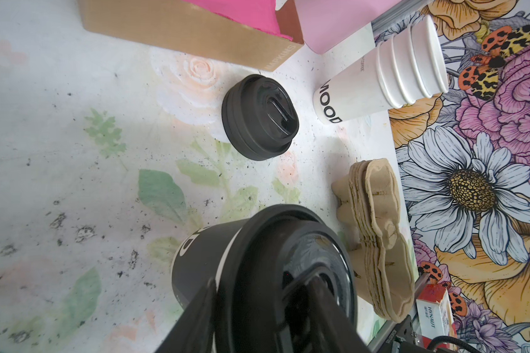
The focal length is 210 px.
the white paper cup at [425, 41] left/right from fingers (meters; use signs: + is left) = -0.177
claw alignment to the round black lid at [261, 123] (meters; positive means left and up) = [0.003, 0.035]
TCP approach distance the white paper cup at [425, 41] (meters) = 0.204
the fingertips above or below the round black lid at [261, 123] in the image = below
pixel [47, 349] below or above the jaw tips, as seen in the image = below
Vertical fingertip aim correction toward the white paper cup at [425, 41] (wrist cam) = up
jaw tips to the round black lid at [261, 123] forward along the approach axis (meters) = 0.145
